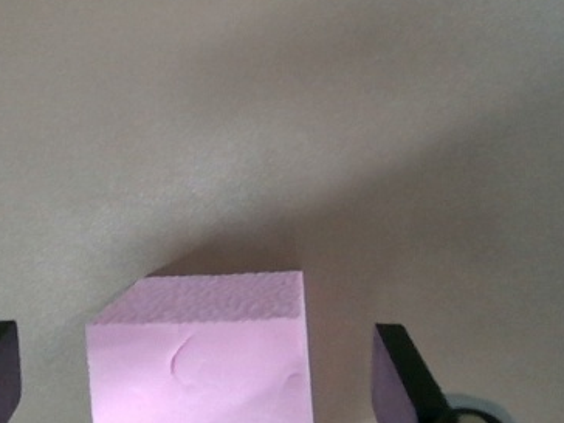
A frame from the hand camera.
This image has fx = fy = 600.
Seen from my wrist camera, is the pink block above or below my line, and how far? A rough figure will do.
1 millimetre up
